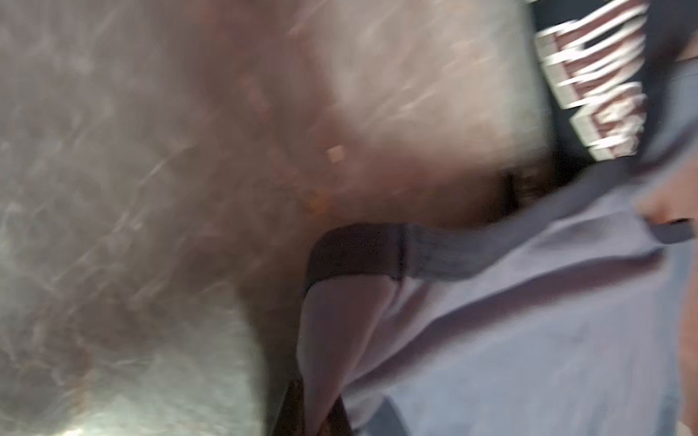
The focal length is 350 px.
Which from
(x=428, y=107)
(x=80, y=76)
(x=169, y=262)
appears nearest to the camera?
(x=80, y=76)

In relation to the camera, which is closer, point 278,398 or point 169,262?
point 169,262

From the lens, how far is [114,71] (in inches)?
3.30

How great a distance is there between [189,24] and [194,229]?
0.056 meters

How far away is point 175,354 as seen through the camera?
106 mm

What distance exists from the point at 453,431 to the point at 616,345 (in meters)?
0.213

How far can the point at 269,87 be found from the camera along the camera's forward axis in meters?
0.111

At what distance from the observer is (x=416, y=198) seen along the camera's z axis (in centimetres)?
16.3

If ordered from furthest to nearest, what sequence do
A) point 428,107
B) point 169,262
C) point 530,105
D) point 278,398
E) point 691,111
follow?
point 691,111, point 530,105, point 428,107, point 278,398, point 169,262

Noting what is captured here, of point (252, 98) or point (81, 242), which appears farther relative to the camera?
point (252, 98)

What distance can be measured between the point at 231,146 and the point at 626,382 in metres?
0.409

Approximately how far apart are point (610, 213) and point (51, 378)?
293 mm

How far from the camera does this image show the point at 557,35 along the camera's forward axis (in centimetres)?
18.5

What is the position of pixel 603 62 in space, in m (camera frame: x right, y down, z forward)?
(0.130, -0.076, 0.191)

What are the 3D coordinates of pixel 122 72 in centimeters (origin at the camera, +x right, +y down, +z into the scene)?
(-6.1, -3.6, 8.5)

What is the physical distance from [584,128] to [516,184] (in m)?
0.044

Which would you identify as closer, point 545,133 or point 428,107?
point 428,107

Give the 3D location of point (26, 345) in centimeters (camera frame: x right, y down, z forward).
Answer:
(-8.3, 3.1, 8.2)

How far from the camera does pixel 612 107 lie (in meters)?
0.203

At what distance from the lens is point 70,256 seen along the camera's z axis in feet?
0.277

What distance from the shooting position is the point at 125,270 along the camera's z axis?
0.093m

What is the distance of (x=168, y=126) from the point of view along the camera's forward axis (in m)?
0.094

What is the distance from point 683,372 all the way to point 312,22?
676mm
